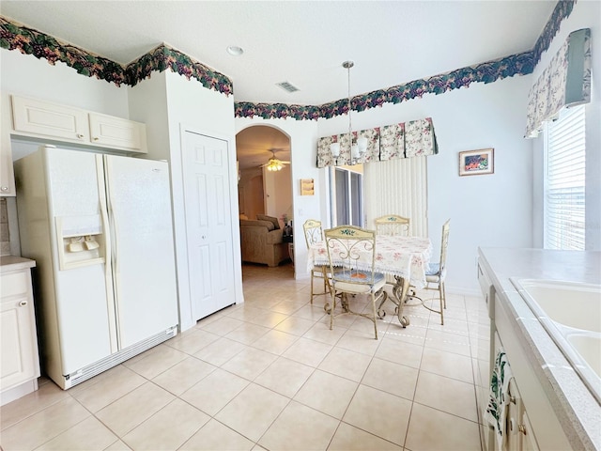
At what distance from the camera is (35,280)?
1.99 meters

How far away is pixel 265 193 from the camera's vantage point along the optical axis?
8.88 metres

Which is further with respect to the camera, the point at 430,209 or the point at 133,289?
the point at 430,209

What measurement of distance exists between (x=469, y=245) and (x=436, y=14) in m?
2.53

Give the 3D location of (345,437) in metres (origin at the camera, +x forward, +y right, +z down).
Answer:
(1.41, 0.24, 1.14)

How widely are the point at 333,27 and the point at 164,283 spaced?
110 inches

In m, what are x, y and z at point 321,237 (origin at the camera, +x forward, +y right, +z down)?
(3.75, 0.30, 0.17)

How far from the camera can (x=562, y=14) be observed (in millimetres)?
2057

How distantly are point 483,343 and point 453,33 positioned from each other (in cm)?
275

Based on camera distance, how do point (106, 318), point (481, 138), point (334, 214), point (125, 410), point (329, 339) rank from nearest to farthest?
point (125, 410)
point (106, 318)
point (329, 339)
point (481, 138)
point (334, 214)

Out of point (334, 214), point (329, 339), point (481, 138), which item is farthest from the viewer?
point (334, 214)

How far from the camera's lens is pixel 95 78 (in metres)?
2.63

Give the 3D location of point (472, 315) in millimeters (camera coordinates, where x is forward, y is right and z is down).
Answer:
(2801, 1842, 958)

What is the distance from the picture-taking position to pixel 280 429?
4.84 feet

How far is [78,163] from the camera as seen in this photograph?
73.3 inches

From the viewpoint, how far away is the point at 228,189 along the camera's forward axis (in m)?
3.18

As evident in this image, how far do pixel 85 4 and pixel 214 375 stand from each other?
2987 millimetres

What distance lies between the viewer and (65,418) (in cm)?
161

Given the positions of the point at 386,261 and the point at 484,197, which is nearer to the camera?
the point at 386,261

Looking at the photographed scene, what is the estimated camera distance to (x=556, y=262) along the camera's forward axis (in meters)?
1.33

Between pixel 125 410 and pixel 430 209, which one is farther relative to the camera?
pixel 430 209

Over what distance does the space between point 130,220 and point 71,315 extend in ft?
2.55

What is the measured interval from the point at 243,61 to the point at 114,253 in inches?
91.7
